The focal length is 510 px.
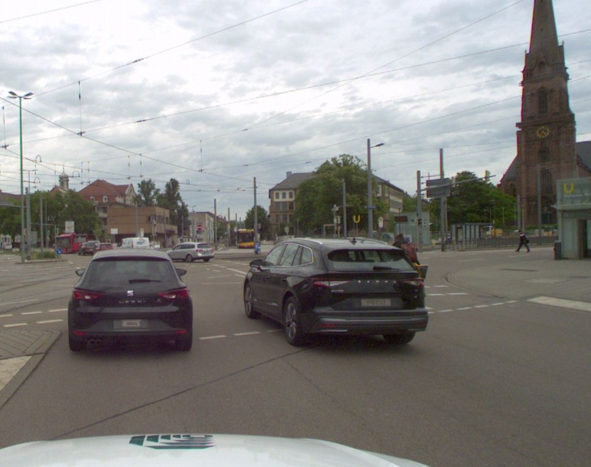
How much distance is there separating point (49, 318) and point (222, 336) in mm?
3860

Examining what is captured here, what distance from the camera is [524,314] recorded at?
12.2 meters

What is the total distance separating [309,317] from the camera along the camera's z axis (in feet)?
23.3

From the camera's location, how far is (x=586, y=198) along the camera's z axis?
31340mm

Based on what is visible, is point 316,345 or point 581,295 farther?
point 581,295

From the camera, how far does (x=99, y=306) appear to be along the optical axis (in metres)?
6.08

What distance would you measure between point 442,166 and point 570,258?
1993 cm

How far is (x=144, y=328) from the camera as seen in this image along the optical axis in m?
6.04

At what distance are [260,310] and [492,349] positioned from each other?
3739 millimetres

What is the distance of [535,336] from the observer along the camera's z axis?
9.46m

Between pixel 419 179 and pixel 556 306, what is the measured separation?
35.0 m

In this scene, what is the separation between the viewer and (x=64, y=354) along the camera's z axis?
615cm

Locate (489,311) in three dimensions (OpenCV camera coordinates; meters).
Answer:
(3.94, 1.70, 12.56)

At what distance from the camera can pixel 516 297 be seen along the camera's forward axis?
15438mm

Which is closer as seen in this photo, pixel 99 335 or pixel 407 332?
pixel 99 335

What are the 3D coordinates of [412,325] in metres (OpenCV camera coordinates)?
(1.36, 1.17, 7.08)

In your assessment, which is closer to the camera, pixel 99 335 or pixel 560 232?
pixel 99 335

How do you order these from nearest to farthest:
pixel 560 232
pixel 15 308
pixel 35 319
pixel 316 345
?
pixel 316 345 < pixel 35 319 < pixel 15 308 < pixel 560 232

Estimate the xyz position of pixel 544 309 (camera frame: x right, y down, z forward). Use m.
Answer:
(5.15, 1.68, 12.99)

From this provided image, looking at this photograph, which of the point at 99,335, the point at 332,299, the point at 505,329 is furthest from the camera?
the point at 505,329

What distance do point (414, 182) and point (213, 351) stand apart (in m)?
42.9

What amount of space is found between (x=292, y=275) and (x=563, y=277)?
51.4 ft

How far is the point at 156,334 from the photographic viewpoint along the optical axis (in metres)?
6.17
